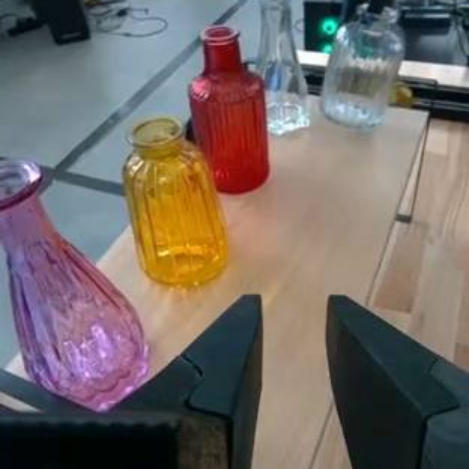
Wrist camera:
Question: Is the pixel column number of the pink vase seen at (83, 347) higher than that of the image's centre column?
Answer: no

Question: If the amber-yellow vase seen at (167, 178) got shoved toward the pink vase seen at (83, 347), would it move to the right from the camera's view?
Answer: no

